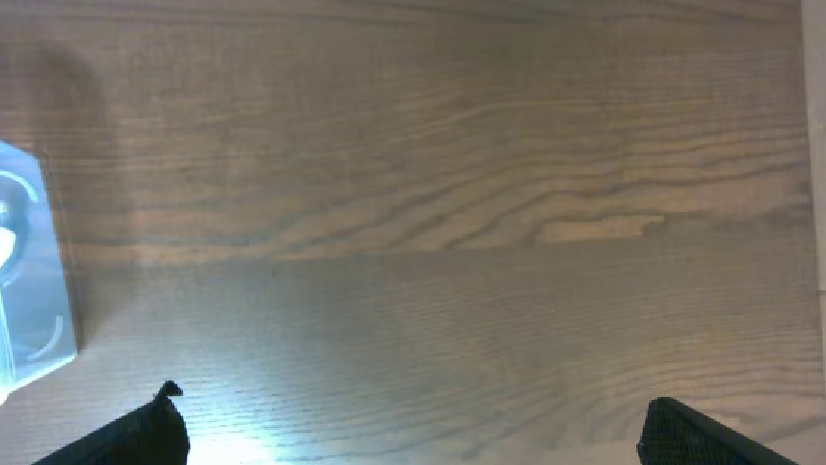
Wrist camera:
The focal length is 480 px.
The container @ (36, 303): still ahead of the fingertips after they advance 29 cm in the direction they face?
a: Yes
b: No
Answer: b
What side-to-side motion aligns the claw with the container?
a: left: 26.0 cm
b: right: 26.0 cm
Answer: a
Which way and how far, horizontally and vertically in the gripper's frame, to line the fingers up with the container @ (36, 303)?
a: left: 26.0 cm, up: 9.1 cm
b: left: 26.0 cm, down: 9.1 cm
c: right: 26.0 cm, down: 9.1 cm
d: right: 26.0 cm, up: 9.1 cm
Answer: b
